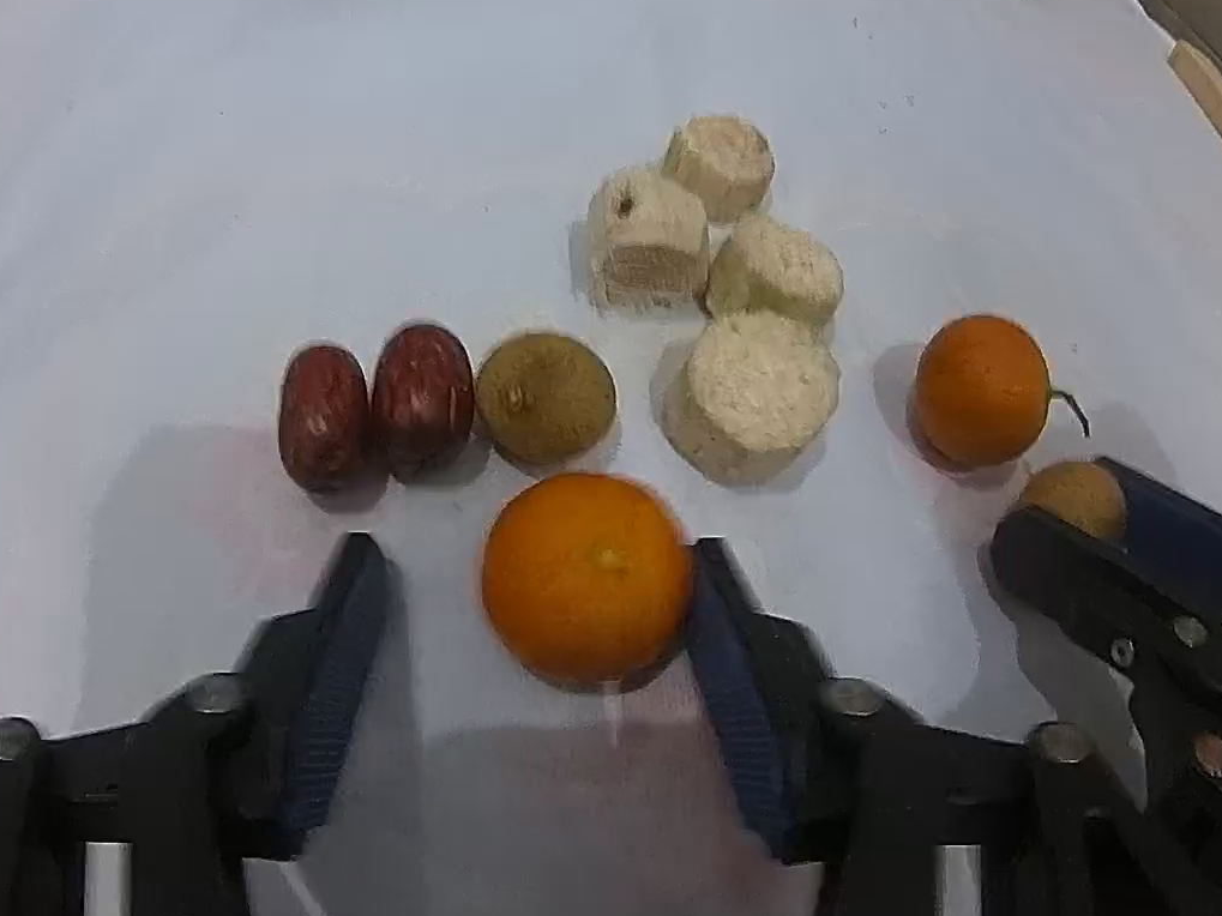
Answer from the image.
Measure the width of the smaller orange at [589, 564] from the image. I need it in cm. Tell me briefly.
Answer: Looks like 3.2 cm.
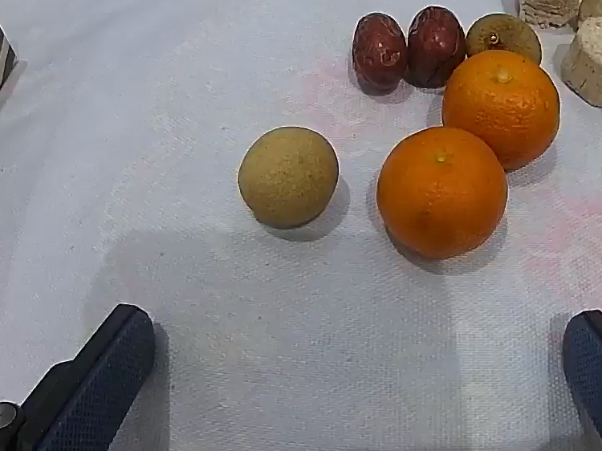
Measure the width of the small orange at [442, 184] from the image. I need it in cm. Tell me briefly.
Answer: Looks like 3.0 cm.
